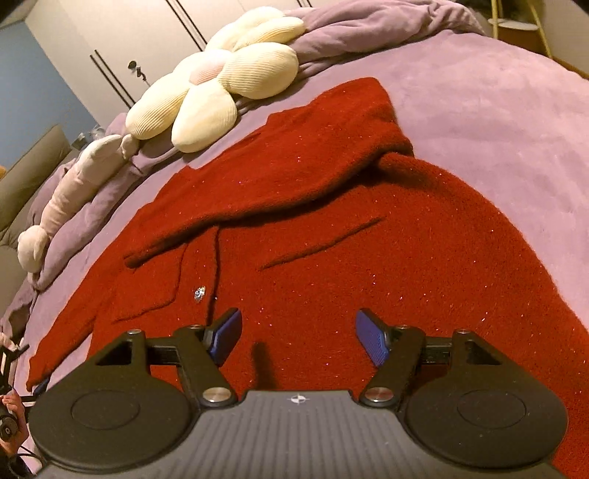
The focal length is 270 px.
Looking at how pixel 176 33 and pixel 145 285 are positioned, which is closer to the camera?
pixel 145 285

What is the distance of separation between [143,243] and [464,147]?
1.291ft

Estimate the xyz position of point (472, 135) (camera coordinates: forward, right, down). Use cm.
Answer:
(21.2, 17.1, -11.2)

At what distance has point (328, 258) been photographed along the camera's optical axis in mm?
195

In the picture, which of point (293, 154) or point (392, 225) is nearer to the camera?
point (392, 225)

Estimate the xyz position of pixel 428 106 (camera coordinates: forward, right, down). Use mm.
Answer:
(270, 157, -172)

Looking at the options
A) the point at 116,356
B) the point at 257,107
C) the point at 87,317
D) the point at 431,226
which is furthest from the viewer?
the point at 257,107

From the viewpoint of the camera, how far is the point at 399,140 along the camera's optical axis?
0.695 ft

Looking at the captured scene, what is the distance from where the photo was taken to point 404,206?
0.621ft

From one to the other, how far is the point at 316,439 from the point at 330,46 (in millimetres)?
658

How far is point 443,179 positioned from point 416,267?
7.0 cm

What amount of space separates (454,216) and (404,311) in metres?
0.072

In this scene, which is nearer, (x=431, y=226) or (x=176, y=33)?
(x=431, y=226)

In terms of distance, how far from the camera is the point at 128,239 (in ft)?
1.287

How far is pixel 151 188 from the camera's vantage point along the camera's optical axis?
557 millimetres

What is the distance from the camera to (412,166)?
0.624 ft

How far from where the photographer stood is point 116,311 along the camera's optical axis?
0.280 meters

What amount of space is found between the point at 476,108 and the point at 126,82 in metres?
2.464

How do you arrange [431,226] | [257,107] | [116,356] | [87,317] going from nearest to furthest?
[116,356], [431,226], [87,317], [257,107]

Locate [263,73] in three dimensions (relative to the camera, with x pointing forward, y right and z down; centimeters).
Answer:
(47.4, -7.0, -35.8)

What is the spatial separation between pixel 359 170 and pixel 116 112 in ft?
8.366

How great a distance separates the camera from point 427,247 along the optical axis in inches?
6.30

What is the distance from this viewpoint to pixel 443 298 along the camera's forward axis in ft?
0.446
